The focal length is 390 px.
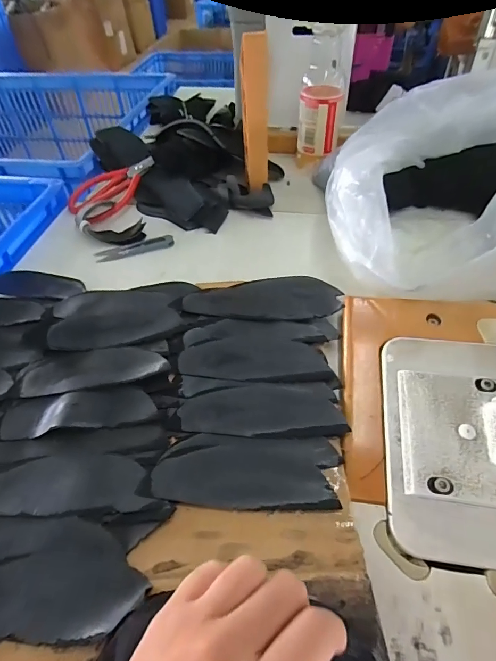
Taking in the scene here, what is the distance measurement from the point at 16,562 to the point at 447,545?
29.7 cm

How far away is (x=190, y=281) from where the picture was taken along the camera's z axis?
1.502ft

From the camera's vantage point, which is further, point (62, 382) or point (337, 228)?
point (337, 228)

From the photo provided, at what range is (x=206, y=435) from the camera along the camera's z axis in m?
0.321

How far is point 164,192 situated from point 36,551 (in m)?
0.456

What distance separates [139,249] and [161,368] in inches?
8.32

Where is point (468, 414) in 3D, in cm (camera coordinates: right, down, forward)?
(17.3, 6.6, 30.7)

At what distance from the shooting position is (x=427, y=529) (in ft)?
0.905

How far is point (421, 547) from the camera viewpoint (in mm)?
269

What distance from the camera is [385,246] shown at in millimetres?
385

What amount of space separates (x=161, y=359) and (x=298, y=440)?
14.8 centimetres

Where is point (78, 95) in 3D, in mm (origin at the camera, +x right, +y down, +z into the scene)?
(-436, -605, 1005)

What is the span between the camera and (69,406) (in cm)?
34.1

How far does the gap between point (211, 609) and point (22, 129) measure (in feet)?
4.409

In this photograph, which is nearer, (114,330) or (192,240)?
(114,330)

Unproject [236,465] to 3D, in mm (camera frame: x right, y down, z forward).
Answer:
(-9, 105, 304)

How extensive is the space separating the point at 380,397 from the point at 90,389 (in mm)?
256

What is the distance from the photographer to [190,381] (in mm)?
359

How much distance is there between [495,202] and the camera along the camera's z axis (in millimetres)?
378

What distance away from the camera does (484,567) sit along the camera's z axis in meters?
0.263

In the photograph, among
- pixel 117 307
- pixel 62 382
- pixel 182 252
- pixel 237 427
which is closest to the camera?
pixel 237 427

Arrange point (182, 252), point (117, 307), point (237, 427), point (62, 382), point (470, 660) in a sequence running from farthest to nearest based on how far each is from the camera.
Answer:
point (182, 252)
point (117, 307)
point (62, 382)
point (237, 427)
point (470, 660)

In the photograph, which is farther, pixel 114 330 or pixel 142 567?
pixel 114 330
